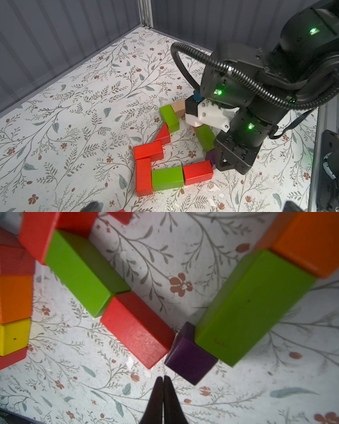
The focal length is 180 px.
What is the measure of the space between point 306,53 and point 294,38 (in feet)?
0.10

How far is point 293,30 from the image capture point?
0.19 metres

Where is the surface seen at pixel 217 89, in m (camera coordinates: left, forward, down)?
(-0.058, 0.215, -0.018)

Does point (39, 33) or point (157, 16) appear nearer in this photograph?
point (39, 33)

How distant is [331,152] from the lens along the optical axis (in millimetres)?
387

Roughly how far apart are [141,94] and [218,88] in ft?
1.16

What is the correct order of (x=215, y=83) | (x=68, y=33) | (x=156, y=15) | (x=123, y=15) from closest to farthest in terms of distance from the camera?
1. (x=215, y=83)
2. (x=68, y=33)
3. (x=123, y=15)
4. (x=156, y=15)

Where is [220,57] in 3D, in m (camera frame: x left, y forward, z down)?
(-0.058, 0.199, -0.050)

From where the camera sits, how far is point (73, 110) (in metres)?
0.51

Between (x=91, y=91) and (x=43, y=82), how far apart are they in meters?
0.17

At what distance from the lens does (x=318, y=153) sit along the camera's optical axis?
0.40 meters

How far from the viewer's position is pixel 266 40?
23.13 inches

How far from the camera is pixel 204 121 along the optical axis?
0.32 metres

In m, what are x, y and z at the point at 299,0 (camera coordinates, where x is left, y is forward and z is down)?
(-0.363, 0.470, -0.274)

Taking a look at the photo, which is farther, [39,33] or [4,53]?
[39,33]

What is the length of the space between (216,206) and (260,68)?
0.877 ft

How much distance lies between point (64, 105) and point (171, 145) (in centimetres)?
30.8

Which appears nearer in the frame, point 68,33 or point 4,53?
point 4,53

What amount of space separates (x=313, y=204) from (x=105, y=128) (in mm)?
480

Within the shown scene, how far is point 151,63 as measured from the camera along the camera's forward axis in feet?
2.07

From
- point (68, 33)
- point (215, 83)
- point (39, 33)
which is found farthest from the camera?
point (68, 33)

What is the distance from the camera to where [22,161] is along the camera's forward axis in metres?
0.43

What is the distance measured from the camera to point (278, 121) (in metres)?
0.24
